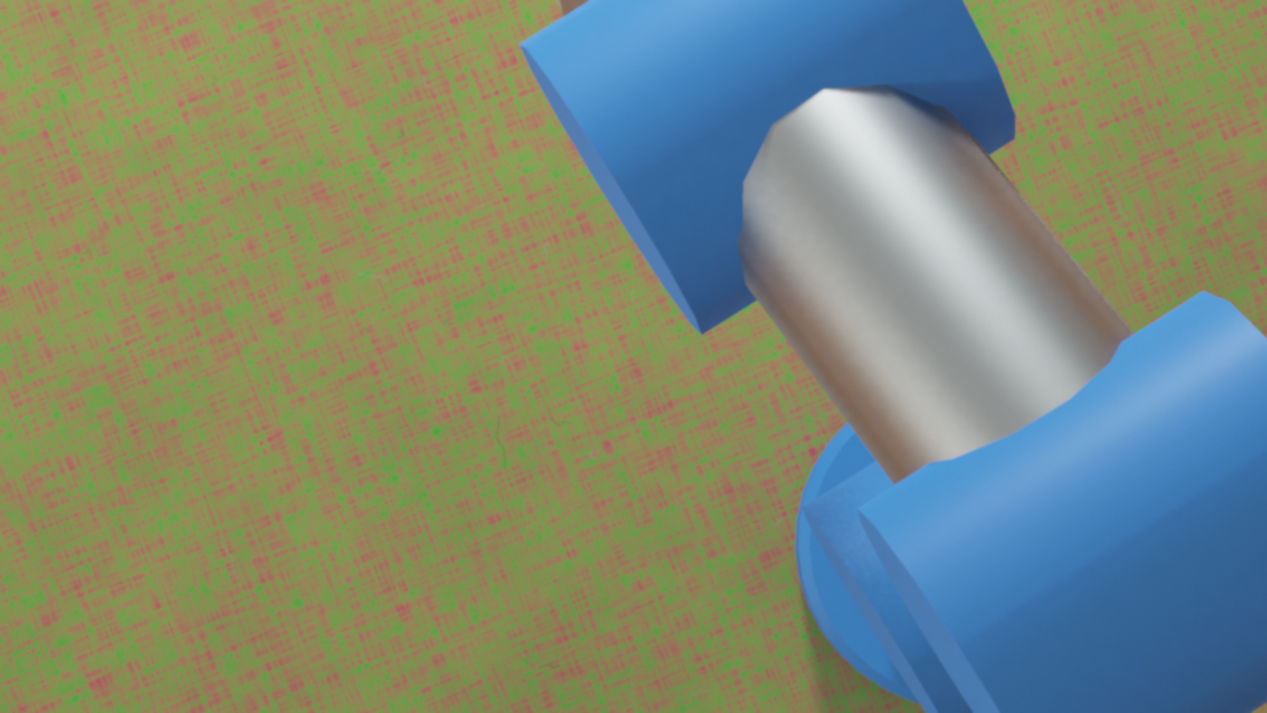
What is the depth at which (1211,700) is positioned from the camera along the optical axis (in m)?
0.773

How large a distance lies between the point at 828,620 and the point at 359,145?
10.59 inches

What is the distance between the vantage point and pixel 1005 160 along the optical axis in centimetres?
124.5

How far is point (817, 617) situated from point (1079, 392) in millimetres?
427

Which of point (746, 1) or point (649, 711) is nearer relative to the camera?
point (746, 1)

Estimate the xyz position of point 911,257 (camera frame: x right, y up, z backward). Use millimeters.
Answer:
(74, 26, -818)

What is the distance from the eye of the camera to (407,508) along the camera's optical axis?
1.238 m

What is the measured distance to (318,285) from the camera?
1.242 m

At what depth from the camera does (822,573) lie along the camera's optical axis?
1.202 meters

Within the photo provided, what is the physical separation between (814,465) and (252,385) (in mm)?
228

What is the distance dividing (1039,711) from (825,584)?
1.458 feet

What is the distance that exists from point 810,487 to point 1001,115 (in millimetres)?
358

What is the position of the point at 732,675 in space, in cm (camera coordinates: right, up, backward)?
(4.0, -12.8, -123.5)

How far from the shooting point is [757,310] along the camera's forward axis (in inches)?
48.90

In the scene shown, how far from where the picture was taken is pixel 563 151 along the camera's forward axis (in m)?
1.245

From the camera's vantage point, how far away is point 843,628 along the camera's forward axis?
47.28 inches

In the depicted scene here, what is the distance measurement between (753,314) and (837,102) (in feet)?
1.317

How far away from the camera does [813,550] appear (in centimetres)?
120.2

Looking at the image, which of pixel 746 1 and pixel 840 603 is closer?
pixel 746 1

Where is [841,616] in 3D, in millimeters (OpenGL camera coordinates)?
(81, -102, -1201)

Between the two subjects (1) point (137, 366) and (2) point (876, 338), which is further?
(1) point (137, 366)
